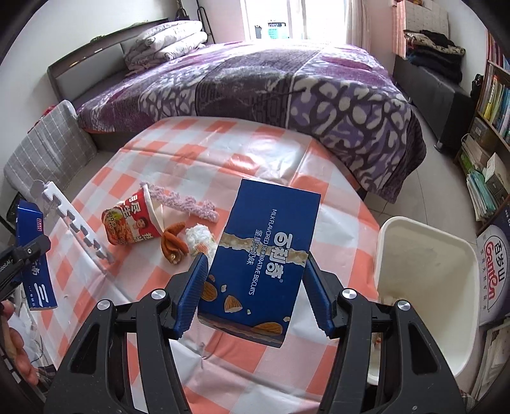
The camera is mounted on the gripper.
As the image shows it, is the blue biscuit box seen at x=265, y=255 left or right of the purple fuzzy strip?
right
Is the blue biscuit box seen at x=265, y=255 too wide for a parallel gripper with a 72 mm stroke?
no
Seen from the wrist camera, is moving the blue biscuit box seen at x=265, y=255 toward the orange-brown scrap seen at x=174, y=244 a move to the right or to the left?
left
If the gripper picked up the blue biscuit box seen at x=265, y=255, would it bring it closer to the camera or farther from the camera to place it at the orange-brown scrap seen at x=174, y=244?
farther
